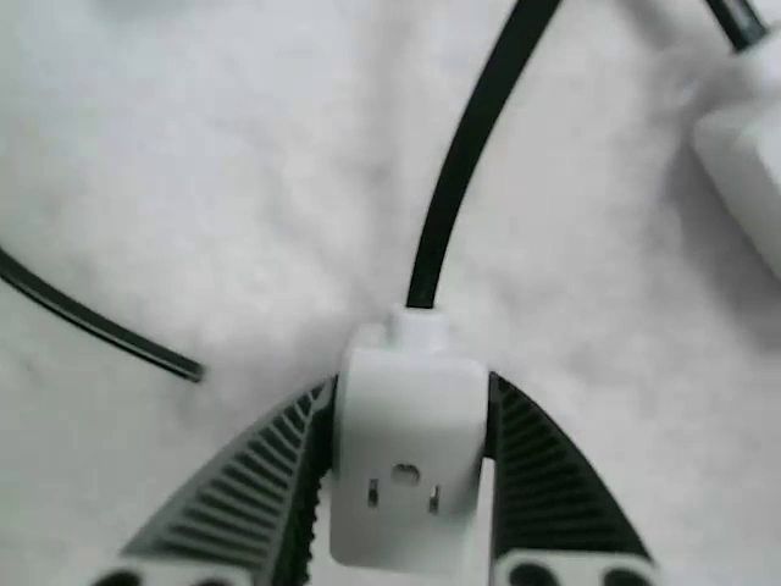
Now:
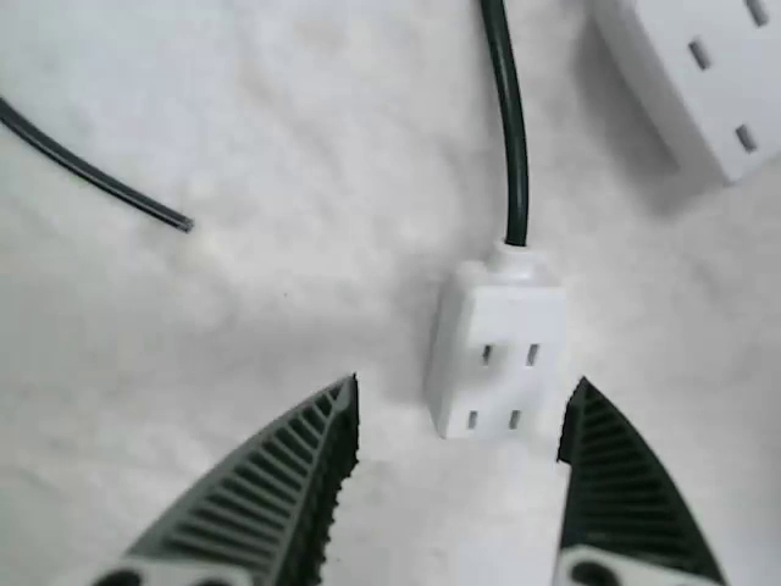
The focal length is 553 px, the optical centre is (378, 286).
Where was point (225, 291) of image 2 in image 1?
hidden
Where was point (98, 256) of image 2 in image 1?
[98, 403]
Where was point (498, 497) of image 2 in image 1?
out of view
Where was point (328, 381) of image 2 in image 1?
hidden
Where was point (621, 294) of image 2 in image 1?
[715, 439]
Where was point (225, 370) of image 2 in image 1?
hidden
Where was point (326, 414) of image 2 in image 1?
on the gripper
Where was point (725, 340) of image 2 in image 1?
out of view
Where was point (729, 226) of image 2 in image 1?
out of view
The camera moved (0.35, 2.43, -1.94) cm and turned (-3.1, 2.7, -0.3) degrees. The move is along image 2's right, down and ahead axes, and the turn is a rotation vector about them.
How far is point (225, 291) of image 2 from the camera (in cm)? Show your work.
In image 1: hidden, so can't triangulate
Depth by eye ≈ 13.7 cm
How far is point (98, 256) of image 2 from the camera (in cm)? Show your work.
In image 1: (98, 403)
Lens distortion: small
With the camera's turn undone = (98, 403) rotated by (3.1, -2.7, 0.3) degrees = (67, 373)
Parallax in y = 373 - 256 = 117 px
Pixels from centre = 373 - 286 = 87 px
Depth = (focal length * move down - pixels from centre * move ahead) / parallax = (553 * 2.43 - 87 * (-1.94)) / 117 = (1343.79 - (-168.78)) / 117 = 1512.57 / 117 = 12.9 cm
